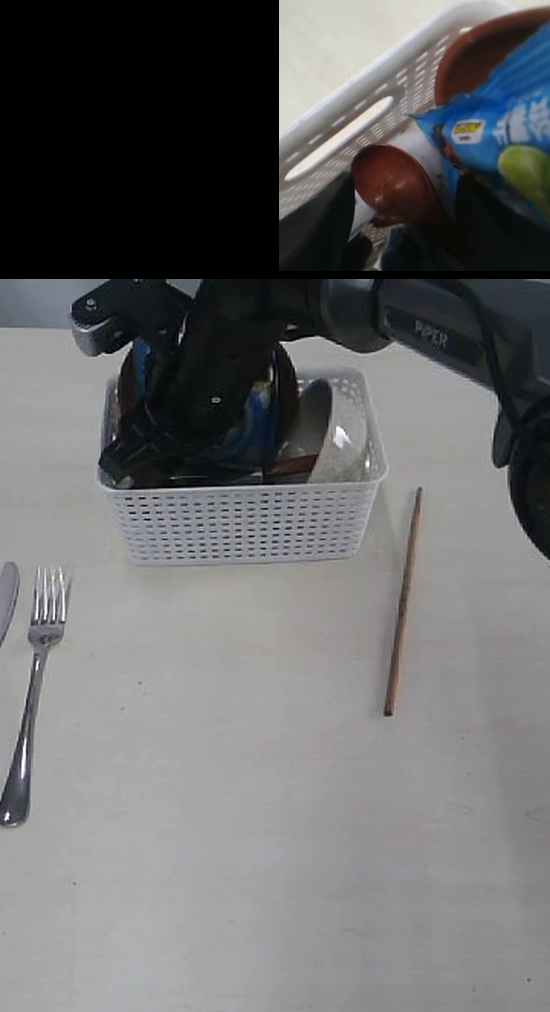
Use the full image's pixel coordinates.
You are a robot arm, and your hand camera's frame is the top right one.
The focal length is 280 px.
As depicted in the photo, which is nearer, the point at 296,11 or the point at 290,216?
the point at 290,216

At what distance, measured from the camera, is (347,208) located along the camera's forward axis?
0.105 metres

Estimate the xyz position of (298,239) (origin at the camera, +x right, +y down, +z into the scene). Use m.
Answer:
(-0.027, 0.024, 0.066)

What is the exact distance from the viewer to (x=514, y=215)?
0.087 meters

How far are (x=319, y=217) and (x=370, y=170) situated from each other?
0.043 metres

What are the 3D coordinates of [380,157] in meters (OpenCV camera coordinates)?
(-0.015, 0.010, 0.121)

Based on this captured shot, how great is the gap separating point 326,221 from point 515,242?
5.1cm

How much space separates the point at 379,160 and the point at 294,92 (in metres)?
0.088

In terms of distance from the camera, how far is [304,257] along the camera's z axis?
0.063 meters

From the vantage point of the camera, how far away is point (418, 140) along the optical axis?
167mm

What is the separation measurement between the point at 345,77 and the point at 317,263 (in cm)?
12.5

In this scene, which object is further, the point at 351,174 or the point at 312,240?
the point at 351,174

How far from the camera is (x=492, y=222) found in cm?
8.3

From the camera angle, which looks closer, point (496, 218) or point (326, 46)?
point (496, 218)

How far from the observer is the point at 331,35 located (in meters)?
0.176

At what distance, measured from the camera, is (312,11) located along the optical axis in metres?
0.177

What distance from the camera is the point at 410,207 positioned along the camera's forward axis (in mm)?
119
